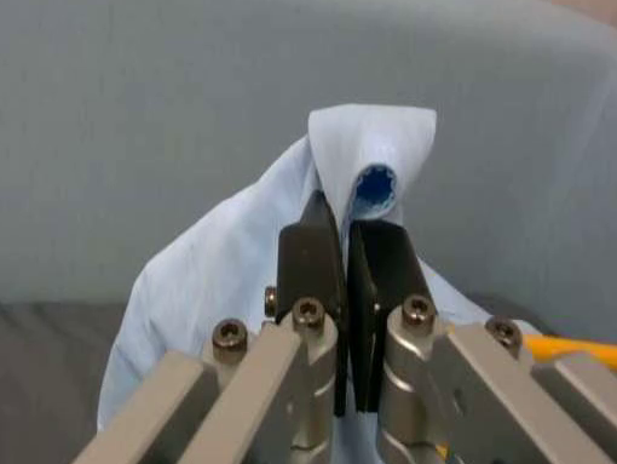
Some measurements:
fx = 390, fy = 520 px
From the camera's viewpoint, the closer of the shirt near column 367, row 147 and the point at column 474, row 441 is the point at column 474, row 441.
